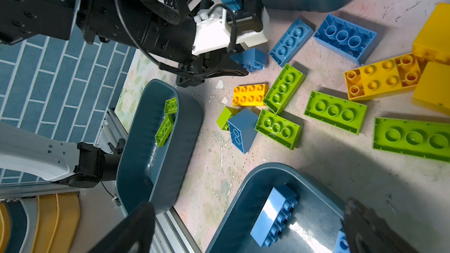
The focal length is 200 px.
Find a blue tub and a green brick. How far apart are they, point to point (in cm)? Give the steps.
Blue tub: pixel (152, 166), depth ≈ 46.9 cm
Green brick: pixel (429, 140), depth ≈ 17.5 cm
Difference in the image plane ≈ 40.5 cm
Depth difference = 46.9 - 17.5 = 29.4 cm
Straight-line distance = √(difference in the image plane² + depth difference²) = √(40.5² + 29.4²) = 50.0 cm
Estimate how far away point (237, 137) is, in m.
0.300
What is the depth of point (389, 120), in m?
0.195
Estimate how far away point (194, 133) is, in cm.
37.5
